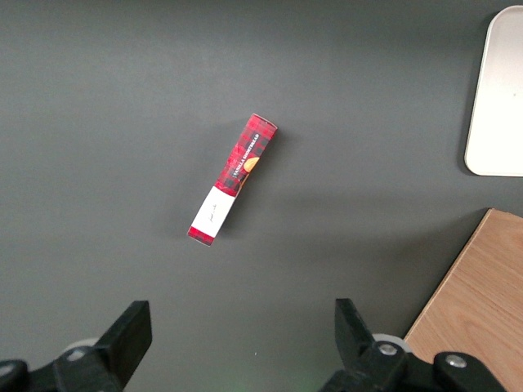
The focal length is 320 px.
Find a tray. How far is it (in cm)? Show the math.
Location: (498, 98)
Endpoints: (493, 19), (493, 175)
Apparent span = 175 - 19 = 156 px
True span ≈ 25.1 cm
Depth = focal length · true span / apparent span = 320 · 25.1 / 156 = 51.5 cm
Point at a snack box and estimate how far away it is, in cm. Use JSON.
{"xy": [232, 180], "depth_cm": 47.2}
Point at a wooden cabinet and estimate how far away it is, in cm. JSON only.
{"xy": [478, 302], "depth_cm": 51.2}
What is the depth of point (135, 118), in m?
0.526
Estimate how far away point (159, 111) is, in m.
0.523
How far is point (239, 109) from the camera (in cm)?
52.3
